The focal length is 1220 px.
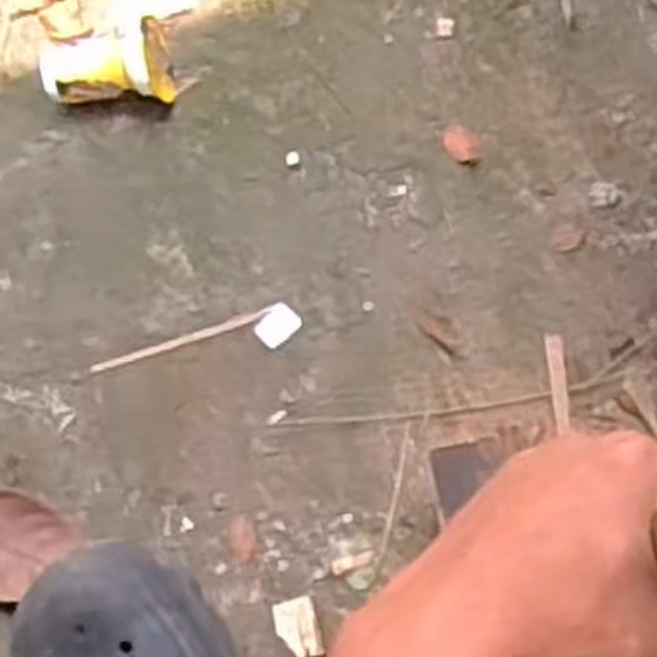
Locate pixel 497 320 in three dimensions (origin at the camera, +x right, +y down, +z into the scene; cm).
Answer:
(12.6, -0.6, 90.3)

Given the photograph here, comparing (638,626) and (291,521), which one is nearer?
(638,626)

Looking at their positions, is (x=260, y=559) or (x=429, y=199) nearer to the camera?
(x=260, y=559)

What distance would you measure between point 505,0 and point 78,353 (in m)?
0.460

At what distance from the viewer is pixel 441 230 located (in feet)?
3.080

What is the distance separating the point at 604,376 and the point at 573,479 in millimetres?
524

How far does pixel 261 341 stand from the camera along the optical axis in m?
0.913

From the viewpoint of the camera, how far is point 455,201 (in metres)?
0.948

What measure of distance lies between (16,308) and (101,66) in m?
0.212

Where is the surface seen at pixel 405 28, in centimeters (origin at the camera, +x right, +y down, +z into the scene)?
(6.5, -25.2, 101.1)

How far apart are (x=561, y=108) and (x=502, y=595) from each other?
0.687m

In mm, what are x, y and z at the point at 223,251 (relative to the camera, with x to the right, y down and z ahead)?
(-81, -60, 946)

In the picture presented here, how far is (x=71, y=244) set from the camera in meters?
0.954

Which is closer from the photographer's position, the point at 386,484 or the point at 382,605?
the point at 382,605

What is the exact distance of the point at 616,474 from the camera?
1.210ft

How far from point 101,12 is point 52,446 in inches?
15.20

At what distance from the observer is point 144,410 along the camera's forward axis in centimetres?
90.2

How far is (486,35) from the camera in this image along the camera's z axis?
3.302ft

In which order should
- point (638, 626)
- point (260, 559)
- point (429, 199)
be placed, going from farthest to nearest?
point (429, 199)
point (260, 559)
point (638, 626)

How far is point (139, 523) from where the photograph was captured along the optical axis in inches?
34.02

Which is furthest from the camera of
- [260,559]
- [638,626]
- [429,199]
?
[429,199]

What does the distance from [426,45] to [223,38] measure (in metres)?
0.171

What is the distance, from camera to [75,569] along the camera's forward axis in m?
0.630
